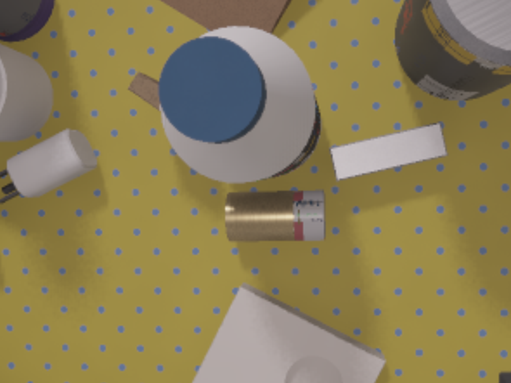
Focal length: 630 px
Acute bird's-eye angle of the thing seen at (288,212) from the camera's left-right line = 2°
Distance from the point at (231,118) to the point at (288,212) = 13.9 centimetres
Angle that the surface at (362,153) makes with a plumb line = 90°
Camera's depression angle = 82°
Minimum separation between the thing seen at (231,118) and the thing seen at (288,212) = 0.7 centimetres
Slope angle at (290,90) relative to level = 64°
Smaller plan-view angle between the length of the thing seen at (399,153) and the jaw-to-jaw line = 12°
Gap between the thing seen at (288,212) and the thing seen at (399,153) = 0.8 centimetres
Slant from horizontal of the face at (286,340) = 0°
